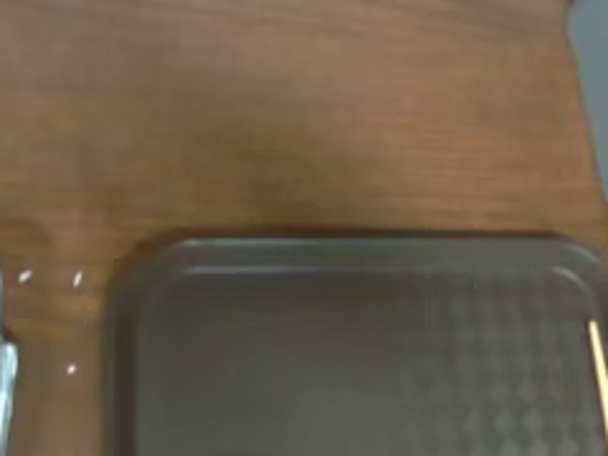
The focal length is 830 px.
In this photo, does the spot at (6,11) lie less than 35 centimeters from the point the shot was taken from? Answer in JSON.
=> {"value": false}
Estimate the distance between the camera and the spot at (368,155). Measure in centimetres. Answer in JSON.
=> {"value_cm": 51.0}
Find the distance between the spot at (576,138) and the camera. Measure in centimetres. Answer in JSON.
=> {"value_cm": 53.9}
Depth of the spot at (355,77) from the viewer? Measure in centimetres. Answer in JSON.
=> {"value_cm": 53.3}
